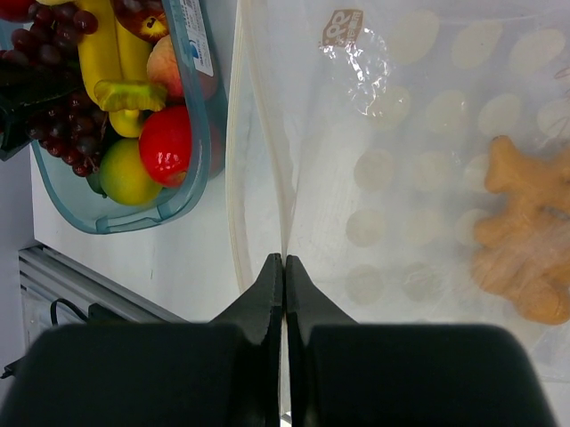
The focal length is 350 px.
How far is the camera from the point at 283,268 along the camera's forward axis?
0.13 metres

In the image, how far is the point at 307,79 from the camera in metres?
0.31

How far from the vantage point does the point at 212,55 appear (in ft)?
1.10

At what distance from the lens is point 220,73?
0.35 metres

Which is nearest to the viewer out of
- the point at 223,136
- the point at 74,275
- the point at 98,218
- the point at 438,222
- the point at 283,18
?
the point at 438,222

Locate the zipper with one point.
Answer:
[281, 192]

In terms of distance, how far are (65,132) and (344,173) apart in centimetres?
28.7

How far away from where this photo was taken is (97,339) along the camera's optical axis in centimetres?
3.4

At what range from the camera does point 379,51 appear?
27.9cm

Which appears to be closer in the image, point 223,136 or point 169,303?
point 223,136

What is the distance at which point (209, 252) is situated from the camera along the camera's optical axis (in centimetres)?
41.3

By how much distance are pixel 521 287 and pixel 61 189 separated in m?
0.47

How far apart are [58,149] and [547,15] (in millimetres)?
434

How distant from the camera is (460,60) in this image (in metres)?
0.26

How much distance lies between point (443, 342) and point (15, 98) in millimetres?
384

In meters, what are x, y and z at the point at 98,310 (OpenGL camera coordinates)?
(-0.294, -0.145, -0.534)

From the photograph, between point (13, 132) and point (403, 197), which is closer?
point (403, 197)

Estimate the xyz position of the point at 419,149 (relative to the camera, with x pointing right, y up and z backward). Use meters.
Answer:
(0.106, 0.056, -0.283)
